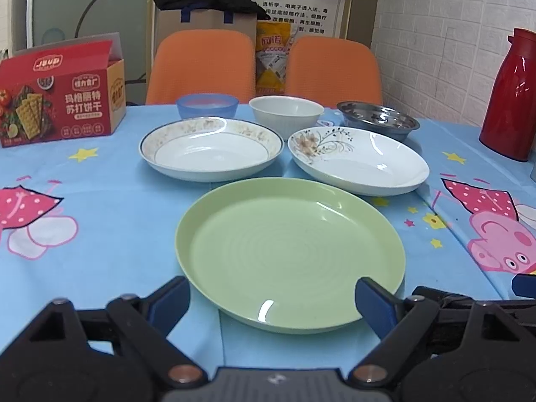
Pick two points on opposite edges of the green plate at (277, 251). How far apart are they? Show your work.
True size ≈ 17.7 cm
Edges: (175, 248), (405, 263)
Size in the image = √((405 - 175)² + (263 - 248)²) = 230 px
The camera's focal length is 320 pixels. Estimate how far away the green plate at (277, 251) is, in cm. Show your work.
Distance from the camera = focal length × true size / size in the image = 320 × 17.7 / 230 = 24.6 cm
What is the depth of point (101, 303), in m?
0.19
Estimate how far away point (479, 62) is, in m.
0.73
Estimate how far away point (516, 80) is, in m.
0.50
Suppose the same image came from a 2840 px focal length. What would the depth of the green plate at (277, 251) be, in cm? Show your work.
Distance from the camera = focal length × true size / size in the image = 2840 × 17.7 / 230 = 218.6 cm
